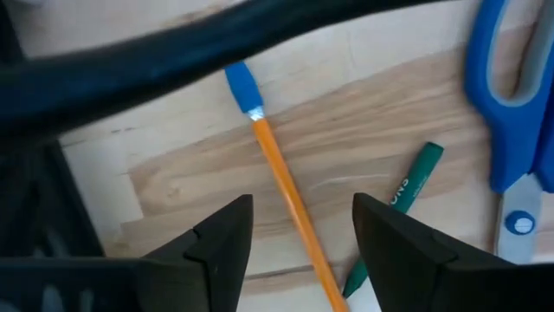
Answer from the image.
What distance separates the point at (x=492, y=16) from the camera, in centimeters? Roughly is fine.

~11 cm.

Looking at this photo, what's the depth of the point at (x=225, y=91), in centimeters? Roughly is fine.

~13 cm.

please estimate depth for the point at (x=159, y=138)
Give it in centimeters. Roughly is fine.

~14 cm.

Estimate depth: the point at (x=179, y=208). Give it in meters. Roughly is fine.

~0.15 m.

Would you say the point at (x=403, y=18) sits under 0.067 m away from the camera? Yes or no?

No.

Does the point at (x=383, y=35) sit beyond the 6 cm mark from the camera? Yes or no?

Yes.

